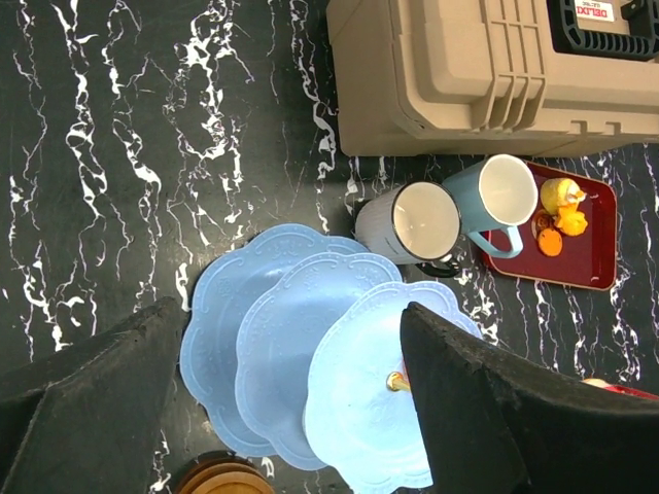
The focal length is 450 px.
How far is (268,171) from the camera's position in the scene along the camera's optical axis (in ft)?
1.721

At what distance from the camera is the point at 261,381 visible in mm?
371

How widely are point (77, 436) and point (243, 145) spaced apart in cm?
46.9

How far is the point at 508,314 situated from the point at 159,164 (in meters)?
0.501

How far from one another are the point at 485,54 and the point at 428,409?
34.9cm

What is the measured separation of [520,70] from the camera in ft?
1.295

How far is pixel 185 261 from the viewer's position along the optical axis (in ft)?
1.561

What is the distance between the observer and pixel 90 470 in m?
0.079

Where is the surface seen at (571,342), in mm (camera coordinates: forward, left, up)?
(681, -357, -141)

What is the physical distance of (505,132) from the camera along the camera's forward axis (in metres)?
0.434

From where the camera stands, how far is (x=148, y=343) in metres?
0.112

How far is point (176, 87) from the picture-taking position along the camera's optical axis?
19.36 inches

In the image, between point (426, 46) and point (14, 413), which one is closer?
point (14, 413)

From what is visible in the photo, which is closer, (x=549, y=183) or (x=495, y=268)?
(x=495, y=268)

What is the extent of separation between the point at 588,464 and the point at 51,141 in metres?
0.512

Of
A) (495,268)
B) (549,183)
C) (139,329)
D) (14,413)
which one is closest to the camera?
(14,413)

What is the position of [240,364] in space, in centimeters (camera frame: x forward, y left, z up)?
(36.9, 7.5, -9.9)

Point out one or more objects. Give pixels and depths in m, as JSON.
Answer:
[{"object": "white mug", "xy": [424, 220], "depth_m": 0.491}, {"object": "light-blue mug", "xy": [504, 197], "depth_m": 0.516}]
